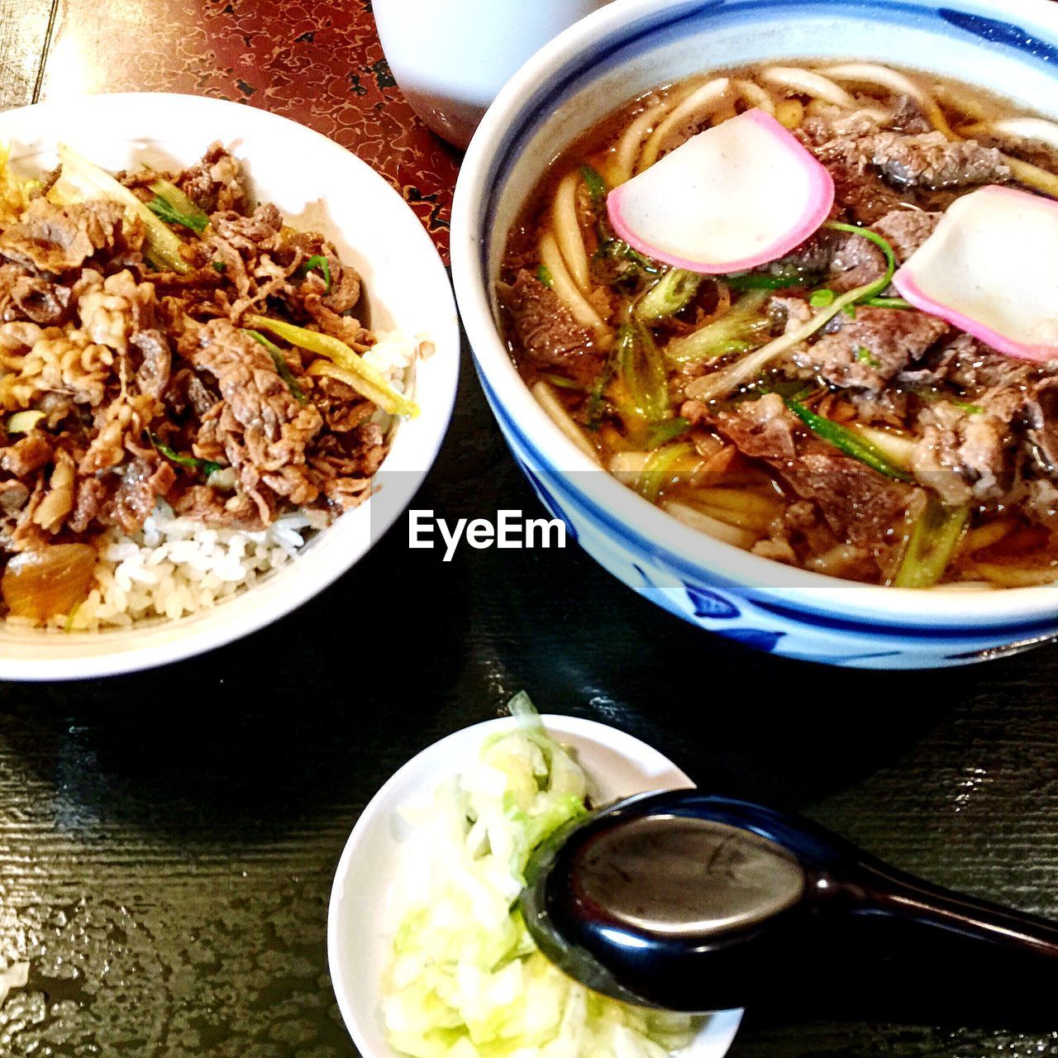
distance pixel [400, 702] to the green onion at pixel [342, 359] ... 0.09 m
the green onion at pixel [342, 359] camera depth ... 0.35 m
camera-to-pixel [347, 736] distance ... 0.32 m
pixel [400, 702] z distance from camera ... 0.33 m
